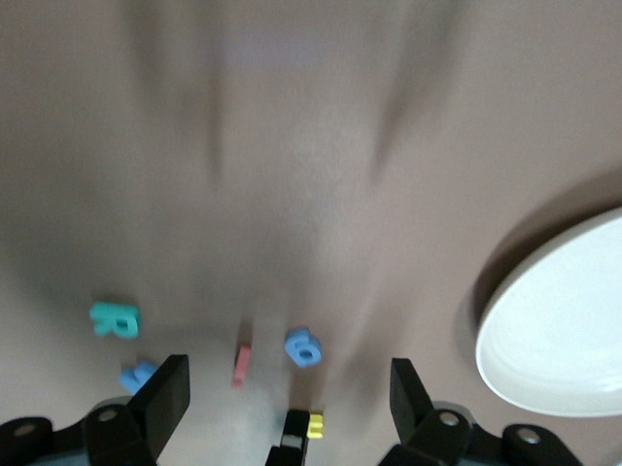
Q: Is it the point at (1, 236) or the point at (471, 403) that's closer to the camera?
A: point at (1, 236)
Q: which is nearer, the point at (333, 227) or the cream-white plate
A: point at (333, 227)
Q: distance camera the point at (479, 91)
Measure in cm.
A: 19
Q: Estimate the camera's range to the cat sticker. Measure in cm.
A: not in view
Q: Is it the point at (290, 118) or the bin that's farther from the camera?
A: not visible
